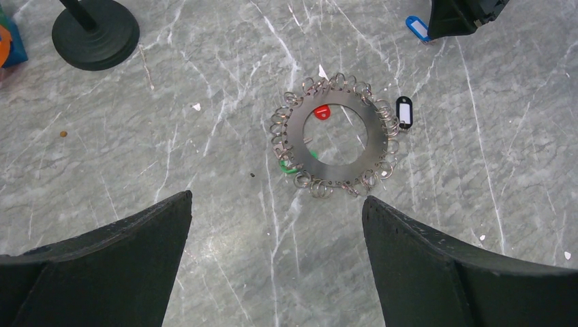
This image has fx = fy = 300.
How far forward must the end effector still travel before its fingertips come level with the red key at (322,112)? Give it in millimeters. Looks like 224 millimeters.
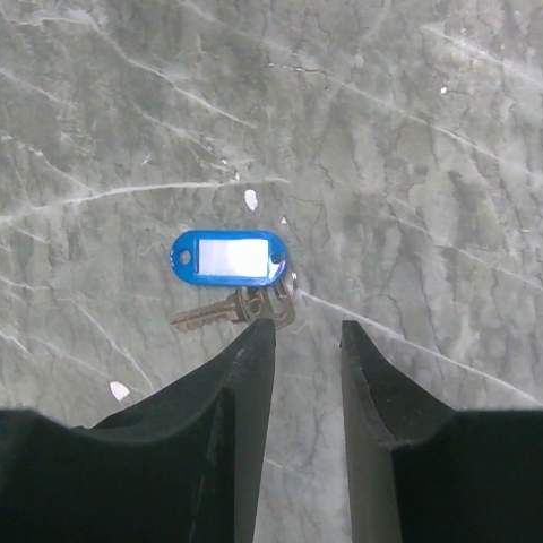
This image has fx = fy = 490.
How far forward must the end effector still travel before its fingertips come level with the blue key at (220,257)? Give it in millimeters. Looks like 49 millimeters.
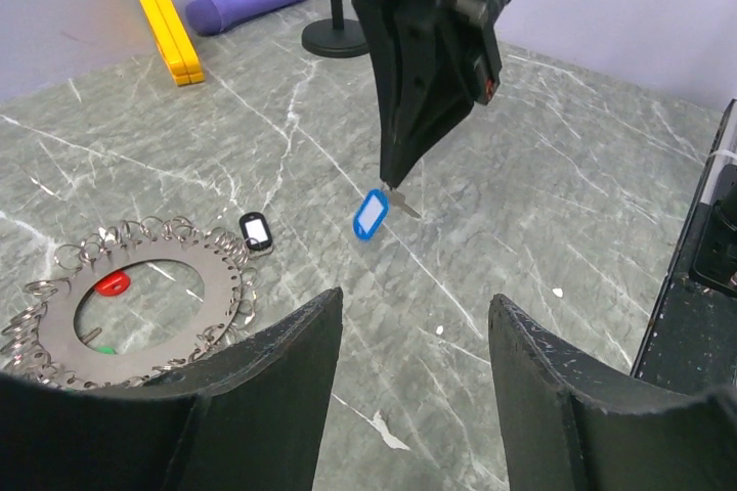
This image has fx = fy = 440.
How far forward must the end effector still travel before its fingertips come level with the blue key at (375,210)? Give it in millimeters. Looks like 147 millimeters.
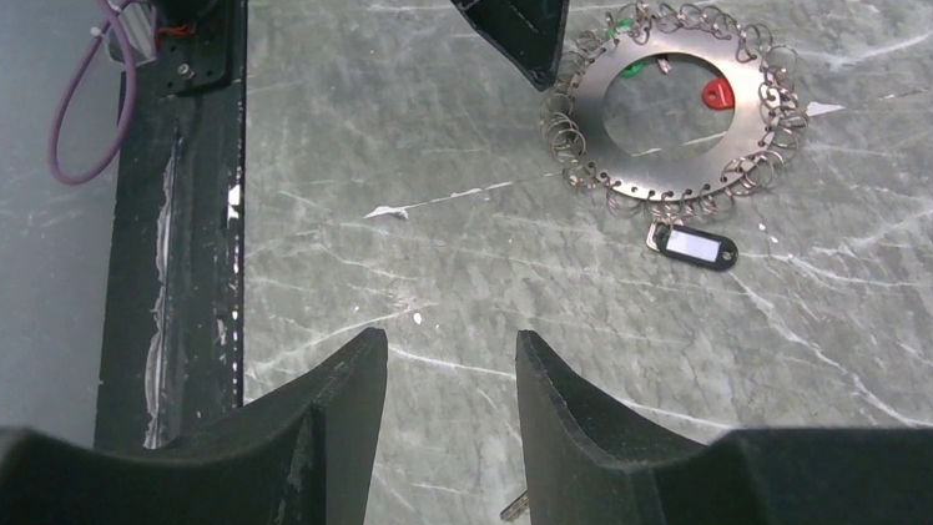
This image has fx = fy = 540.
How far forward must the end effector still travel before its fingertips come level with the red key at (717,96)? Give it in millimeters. Looks like 248 millimeters.
